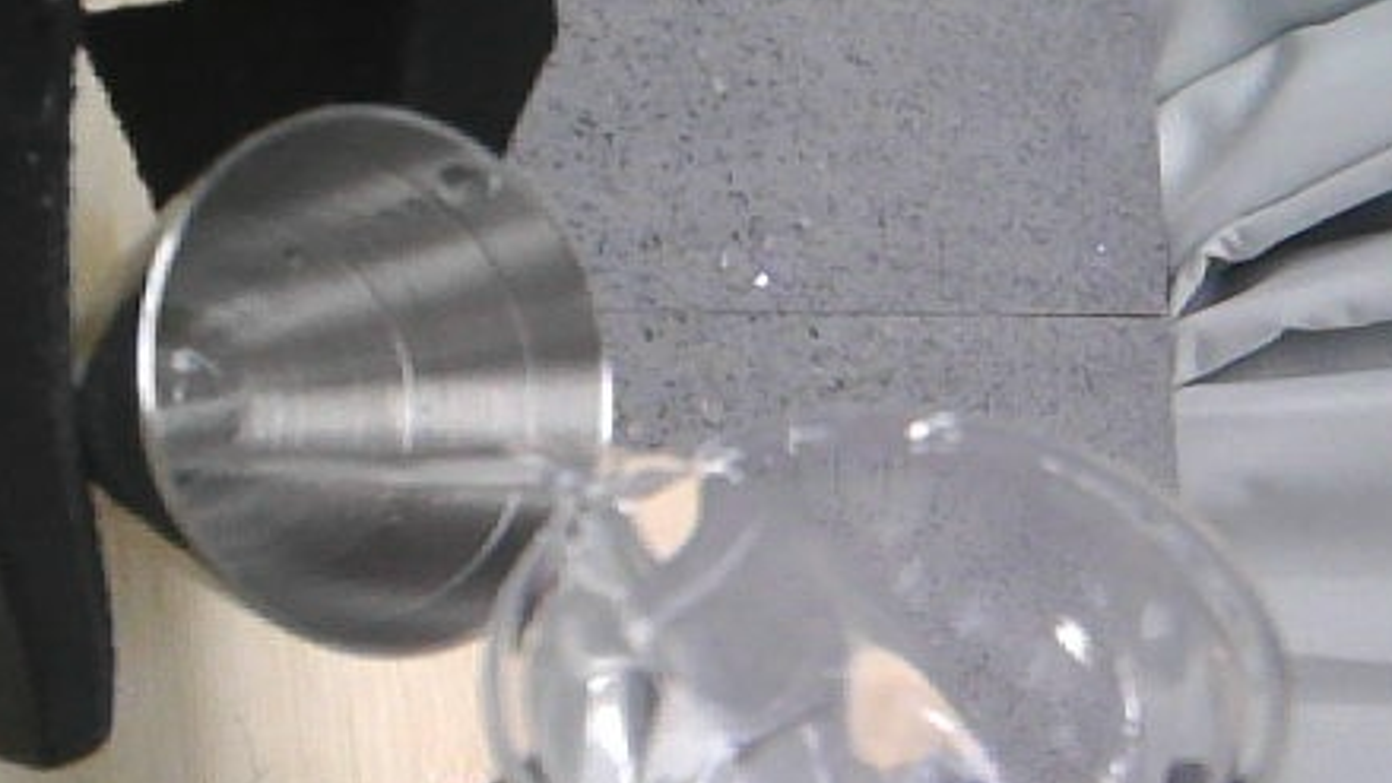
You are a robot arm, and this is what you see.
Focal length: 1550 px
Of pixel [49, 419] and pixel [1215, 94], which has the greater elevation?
pixel [49, 419]

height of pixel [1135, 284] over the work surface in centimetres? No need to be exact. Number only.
0

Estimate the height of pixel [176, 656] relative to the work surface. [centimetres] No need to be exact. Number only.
0

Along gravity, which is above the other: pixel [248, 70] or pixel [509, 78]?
pixel [509, 78]

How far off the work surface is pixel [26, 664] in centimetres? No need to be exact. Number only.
13

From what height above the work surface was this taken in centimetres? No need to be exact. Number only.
26

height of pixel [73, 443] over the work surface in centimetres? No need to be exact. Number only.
14

